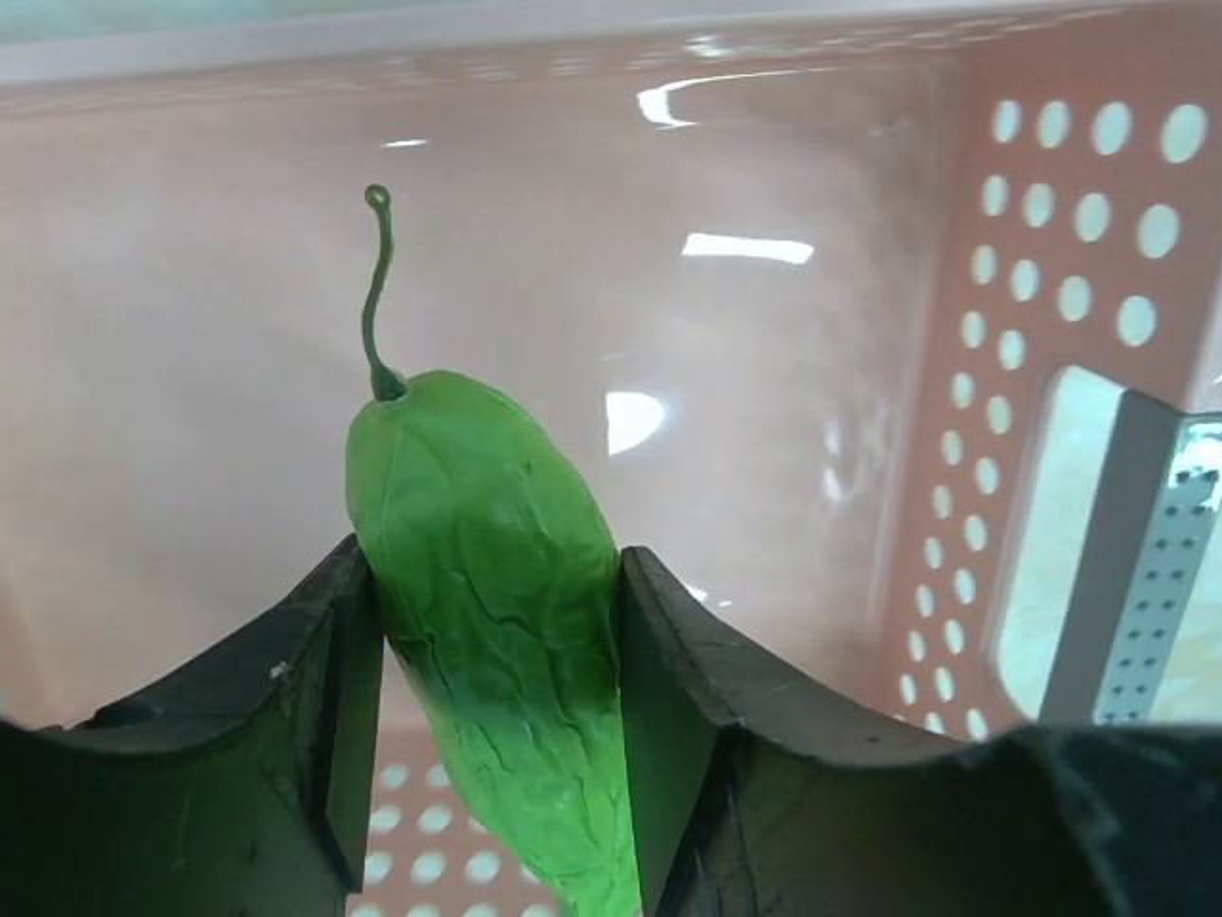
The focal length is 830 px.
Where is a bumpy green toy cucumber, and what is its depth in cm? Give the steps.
Location: (484, 533)
Endpoints: (380, 588), (602, 519)
Apparent size = √((602 − 380)² + (588 − 519)²) = 232 px
Physical size ≈ 3.6 cm
Depth = focal length × physical size / apparent size = 830 × 3.6 / 232 = 12.9 cm
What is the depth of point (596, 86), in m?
0.187
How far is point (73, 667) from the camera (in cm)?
26.8
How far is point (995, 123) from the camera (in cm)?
17.1
